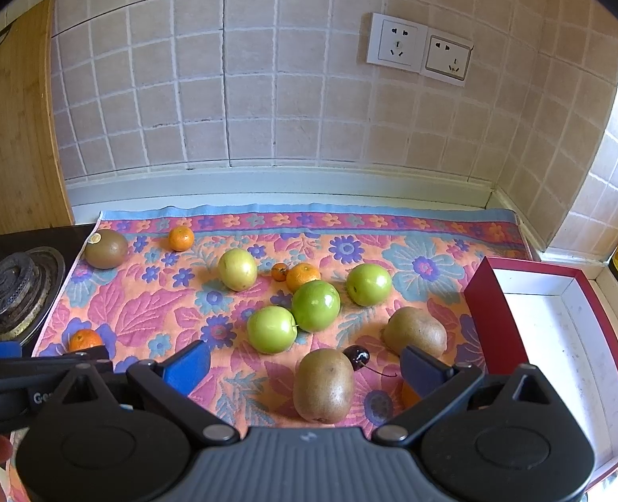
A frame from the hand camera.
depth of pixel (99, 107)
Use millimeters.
Roughly 370 millimeters
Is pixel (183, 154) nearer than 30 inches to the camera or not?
Yes
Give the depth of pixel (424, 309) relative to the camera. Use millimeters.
Roughly 339 millimeters
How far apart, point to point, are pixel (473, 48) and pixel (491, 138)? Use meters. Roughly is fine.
Roughly 0.18 meters
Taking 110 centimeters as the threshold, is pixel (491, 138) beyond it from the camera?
No
